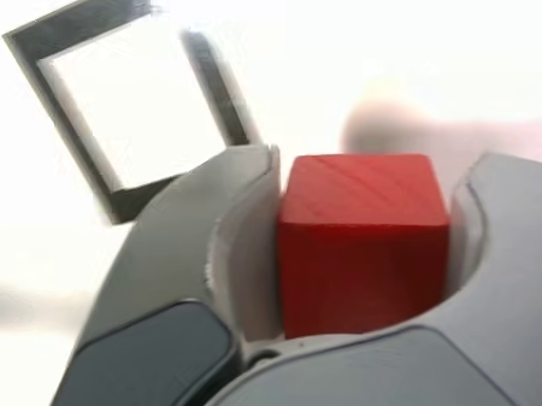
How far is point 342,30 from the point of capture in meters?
0.188

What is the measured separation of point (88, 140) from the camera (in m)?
0.233

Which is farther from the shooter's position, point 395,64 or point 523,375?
point 395,64

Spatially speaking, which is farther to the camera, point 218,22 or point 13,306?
point 13,306

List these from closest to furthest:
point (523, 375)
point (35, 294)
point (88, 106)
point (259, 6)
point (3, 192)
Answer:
point (523, 375), point (259, 6), point (88, 106), point (3, 192), point (35, 294)

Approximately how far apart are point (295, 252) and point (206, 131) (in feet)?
0.401

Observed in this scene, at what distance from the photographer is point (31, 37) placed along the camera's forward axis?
21.2cm

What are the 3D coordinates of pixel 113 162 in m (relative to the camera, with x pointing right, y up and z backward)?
(-0.079, 0.021, -0.236)

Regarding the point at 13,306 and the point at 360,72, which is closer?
the point at 360,72

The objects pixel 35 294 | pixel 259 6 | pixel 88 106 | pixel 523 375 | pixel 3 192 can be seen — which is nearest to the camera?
pixel 523 375

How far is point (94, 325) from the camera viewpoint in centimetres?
7.3

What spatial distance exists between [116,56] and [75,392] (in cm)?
17.6

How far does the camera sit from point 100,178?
0.243 metres

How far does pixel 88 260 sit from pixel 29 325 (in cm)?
7.9

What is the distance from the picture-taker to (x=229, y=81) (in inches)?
8.12

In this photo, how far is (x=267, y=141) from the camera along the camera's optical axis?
0.217 meters

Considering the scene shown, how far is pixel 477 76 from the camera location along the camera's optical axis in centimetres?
18.8

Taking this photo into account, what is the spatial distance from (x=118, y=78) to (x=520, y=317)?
7.77 inches

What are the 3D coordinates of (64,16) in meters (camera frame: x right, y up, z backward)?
(-0.090, 0.082, -0.204)

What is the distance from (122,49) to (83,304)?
161mm

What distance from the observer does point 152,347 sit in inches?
2.69

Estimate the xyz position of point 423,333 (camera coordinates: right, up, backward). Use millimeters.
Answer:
(20, -17, -61)
